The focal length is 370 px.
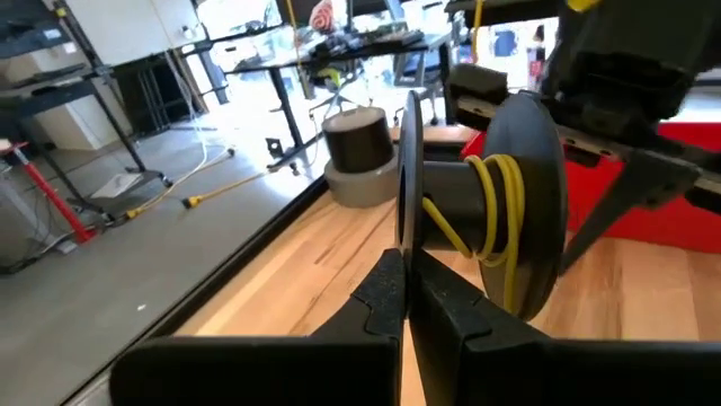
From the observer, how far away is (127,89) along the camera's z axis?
3.517m

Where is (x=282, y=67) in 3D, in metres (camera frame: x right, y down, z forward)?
(-0.488, -0.834, 2.173)

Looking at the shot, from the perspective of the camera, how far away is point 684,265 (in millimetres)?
361

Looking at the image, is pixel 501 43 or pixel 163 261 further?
pixel 501 43

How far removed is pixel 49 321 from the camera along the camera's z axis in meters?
1.770

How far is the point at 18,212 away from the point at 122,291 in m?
1.310

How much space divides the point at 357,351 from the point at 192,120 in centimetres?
437.4

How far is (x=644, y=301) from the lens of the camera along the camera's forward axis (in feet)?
1.104

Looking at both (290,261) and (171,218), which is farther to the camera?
(171,218)

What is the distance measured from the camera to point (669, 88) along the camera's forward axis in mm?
176

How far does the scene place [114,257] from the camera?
2167mm

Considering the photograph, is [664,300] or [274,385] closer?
[274,385]

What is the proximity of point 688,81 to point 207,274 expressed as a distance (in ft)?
1.651

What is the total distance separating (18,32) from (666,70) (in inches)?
125.19

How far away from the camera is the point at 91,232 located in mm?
2511

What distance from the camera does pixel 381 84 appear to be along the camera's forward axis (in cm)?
310.8

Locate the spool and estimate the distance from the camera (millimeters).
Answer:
(479, 209), 120 millimeters

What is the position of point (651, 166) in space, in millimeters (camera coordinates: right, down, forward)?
(146, -20, 183)
